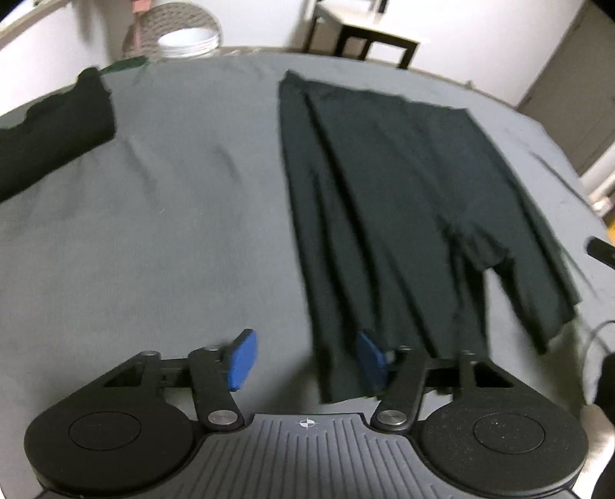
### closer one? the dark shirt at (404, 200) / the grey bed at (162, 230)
The grey bed is closer.

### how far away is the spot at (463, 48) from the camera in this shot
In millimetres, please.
The depth is 1234 mm.

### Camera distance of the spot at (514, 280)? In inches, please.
I'd say 10.0 in.

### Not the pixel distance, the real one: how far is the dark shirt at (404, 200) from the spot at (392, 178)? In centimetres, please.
Approximately 2.7 cm.

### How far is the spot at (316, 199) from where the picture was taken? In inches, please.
The spot at (316, 199) sits about 9.4 in away.

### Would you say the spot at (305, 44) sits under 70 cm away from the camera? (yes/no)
No.

